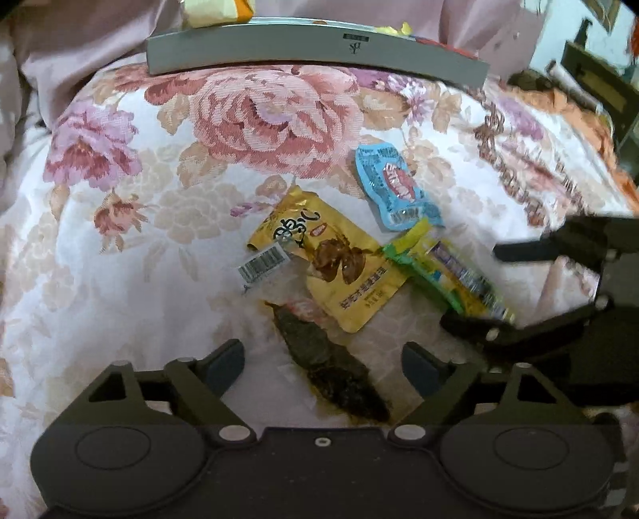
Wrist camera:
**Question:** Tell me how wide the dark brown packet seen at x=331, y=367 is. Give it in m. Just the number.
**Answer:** 0.025

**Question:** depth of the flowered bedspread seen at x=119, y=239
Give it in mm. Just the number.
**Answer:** 170

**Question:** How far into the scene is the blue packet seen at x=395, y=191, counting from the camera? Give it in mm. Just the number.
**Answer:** 227

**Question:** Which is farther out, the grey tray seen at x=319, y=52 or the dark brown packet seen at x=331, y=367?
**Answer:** grey tray

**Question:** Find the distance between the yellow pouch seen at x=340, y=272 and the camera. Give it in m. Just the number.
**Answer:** 0.185

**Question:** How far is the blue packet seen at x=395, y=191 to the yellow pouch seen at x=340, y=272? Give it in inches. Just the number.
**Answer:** 3.6

